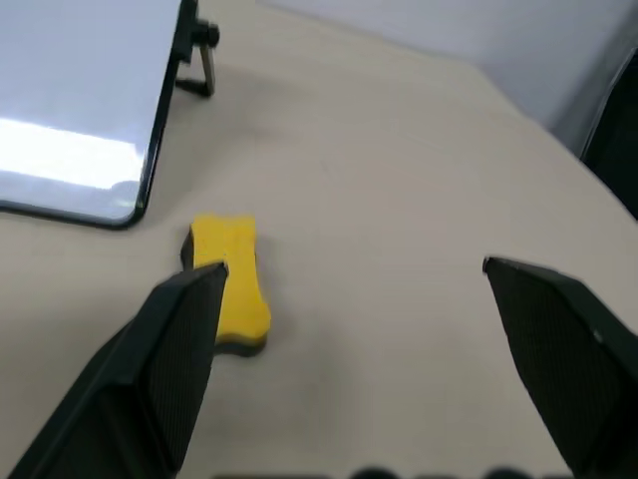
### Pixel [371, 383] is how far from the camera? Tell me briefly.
Maybe 17.3 cm.

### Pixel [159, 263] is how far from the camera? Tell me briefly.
Maybe 18.6 cm.

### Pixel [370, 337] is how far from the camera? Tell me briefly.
Maybe 19.0 cm.

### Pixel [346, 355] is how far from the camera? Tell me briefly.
Maybe 18.1 cm.

